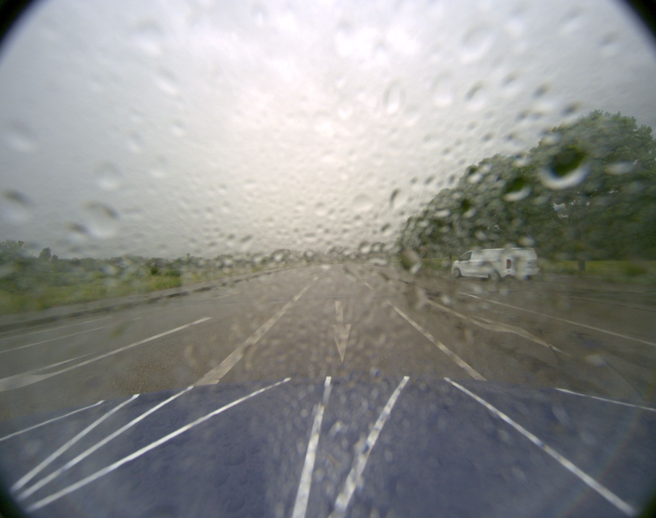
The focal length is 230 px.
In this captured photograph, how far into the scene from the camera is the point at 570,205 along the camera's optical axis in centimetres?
1697

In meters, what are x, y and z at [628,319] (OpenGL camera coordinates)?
(7.36, -1.42, -5.68)

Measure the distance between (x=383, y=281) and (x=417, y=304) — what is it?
7762 millimetres

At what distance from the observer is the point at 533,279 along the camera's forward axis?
1109cm

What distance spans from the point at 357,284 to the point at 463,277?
23.0 feet

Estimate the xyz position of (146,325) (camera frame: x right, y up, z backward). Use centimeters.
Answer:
(-535, -185, -674)

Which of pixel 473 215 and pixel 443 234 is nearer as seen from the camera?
pixel 473 215

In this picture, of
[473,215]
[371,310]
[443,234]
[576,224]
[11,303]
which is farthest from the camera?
[443,234]

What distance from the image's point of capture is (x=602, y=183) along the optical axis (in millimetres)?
13630

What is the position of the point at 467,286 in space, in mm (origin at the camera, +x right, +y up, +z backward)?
(7130, -1308, -11888)

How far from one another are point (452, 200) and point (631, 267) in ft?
64.4

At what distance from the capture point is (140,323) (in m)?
6.93

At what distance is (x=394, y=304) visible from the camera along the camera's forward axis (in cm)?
787

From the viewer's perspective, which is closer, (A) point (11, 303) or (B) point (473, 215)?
(A) point (11, 303)

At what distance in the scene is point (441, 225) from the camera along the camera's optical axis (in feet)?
97.7

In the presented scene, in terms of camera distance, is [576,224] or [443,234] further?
[443,234]

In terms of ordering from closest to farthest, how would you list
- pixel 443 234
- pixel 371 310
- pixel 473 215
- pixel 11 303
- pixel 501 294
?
pixel 371 310 < pixel 11 303 < pixel 501 294 < pixel 473 215 < pixel 443 234

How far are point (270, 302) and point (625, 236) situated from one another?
60.8 metres

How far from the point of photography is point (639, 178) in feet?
42.2

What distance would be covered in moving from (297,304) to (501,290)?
1112cm

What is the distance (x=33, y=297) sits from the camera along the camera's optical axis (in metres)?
10.1

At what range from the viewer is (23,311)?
8.44 m

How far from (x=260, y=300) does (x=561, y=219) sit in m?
21.8
